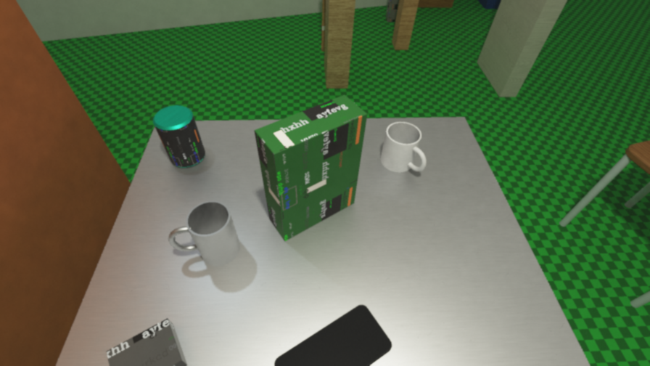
Range to the can near (179, 136)? (Unit: mm) Number only. 654
Check if the spot at pixel (173, 217) is closer to camera than the box near (149, 348). no
Work out how far the mug near (207, 223) is from the camera's viewpoint. (Unit: mm) Number only. 581
Compared with the spot at pixel (323, 214), is the spot at pixel (346, 364) closer to the camera? yes
I'd like the distance from the camera to the spot at pixel (178, 306). (Unit: mm) Number only. 530
Can you estimate how far the box near (149, 348) is from the can near (179, 136)? (Unit: mm) Number only. 371
